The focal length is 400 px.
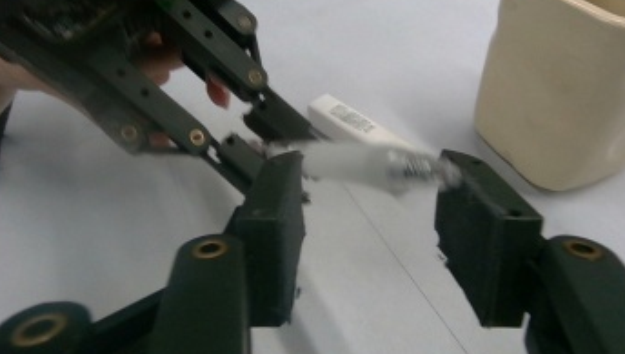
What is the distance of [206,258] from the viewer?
2.60 inches

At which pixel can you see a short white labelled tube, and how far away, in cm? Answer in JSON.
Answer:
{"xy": [351, 126], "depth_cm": 24.6}

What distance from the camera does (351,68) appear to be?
327 millimetres

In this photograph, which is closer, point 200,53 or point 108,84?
point 108,84

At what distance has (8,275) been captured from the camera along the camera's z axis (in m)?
0.222

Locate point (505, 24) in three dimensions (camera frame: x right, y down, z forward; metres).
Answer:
(0.099, -0.078, 0.193)

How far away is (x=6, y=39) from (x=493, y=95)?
0.223 meters

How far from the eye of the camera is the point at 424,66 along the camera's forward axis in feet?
1.046

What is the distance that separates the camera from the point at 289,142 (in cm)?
15.7

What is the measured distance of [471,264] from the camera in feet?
0.268

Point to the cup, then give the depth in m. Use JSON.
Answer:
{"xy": [607, 62], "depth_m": 0.153}

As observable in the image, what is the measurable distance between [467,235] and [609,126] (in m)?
0.143

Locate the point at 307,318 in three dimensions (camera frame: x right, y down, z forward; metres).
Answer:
(-0.002, 0.067, 0.190)

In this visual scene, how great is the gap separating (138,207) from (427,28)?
0.951 feet

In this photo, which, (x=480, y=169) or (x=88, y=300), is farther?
(x=88, y=300)

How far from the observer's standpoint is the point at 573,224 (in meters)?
0.207

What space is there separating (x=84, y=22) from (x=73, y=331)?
4.59 inches

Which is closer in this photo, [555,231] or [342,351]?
[342,351]

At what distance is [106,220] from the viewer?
242 millimetres
